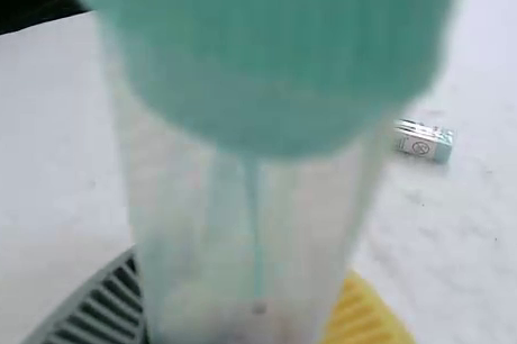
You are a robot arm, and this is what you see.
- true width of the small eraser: 2 cm.
